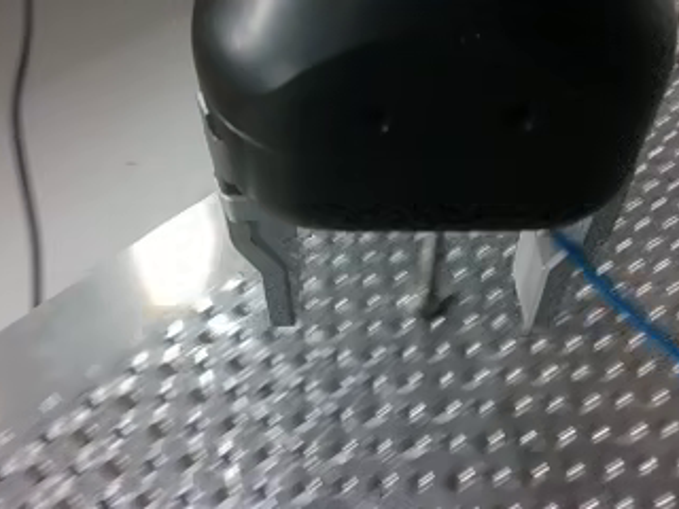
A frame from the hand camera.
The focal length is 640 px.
The picture puts pixel (x=15, y=378) at a depth of 0.271 meters.
The distance from the camera to pixel (x=221, y=412) is 0.259 meters.
Pixel (x=105, y=446) is at a depth of 0.249 meters.
The direct distance between pixel (x=15, y=378) and pixel (x=646, y=440) works out to 0.255 meters.
From the viewpoint of this photo, pixel (x=646, y=440) is 0.246 meters away.
